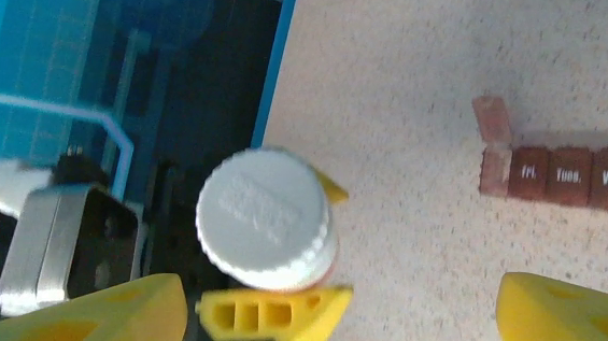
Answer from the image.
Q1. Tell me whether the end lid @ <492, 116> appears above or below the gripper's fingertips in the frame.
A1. above

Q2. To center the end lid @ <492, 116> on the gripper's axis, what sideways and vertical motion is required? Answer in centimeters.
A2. right by 11.8 cm / down by 5.4 cm

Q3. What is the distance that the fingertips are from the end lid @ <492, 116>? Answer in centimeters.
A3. 26.1 cm

